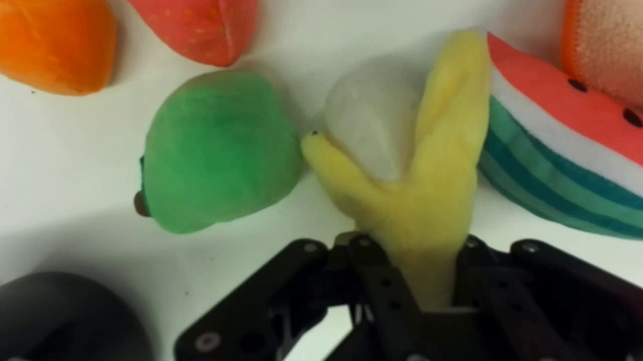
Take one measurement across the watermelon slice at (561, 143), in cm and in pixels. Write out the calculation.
Physical size ≈ 5.1 cm
Edges: (526, 209), (590, 90)
Size in pixels = √((590 − 526)² + (209 − 90)²) = 135 px
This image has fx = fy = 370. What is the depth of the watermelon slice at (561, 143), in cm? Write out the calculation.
Depth = focal length × physical size / size in pixels = 370 × 5.1 / 135 = 14.0 cm
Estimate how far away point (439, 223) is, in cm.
13.3
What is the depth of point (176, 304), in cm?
21.0
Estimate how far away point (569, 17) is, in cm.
13.8
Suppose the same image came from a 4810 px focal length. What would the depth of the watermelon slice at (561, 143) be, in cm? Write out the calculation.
Depth = focal length × physical size / size in pixels = 4810 × 5.1 / 135 = 181.7 cm
